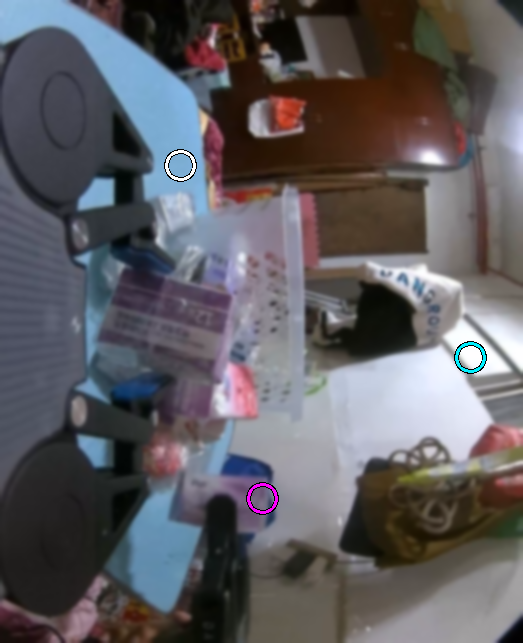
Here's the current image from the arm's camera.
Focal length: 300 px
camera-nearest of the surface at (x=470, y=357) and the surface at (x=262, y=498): the surface at (x=262, y=498)
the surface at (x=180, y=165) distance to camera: 30.2 centimetres
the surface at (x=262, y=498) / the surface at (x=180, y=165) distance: 32.9 centimetres
